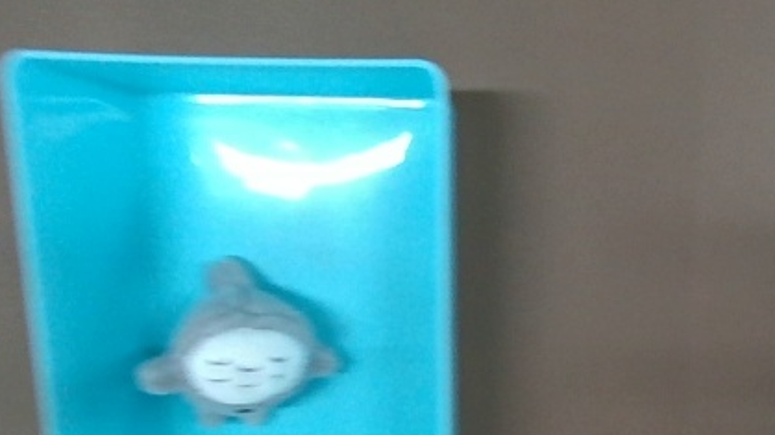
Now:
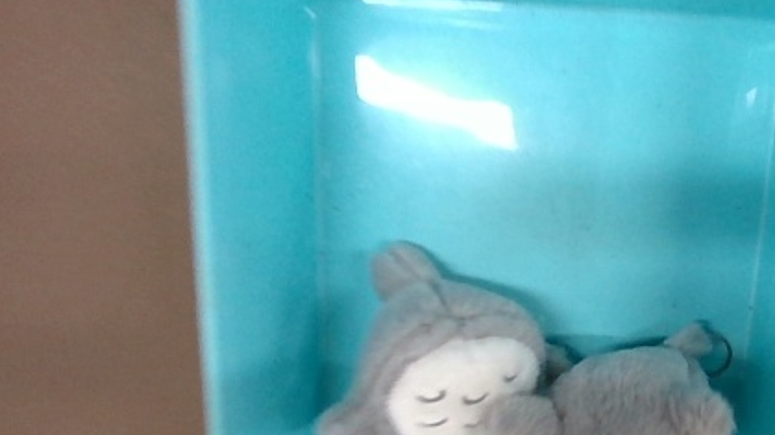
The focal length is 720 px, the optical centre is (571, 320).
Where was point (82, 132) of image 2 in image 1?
out of view
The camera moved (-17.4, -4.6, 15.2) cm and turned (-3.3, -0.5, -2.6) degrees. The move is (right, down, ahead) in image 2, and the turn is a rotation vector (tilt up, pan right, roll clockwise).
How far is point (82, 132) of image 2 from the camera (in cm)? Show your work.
In image 1: out of view, so can't triangulate
Depth by eye ≈ 34.2 cm
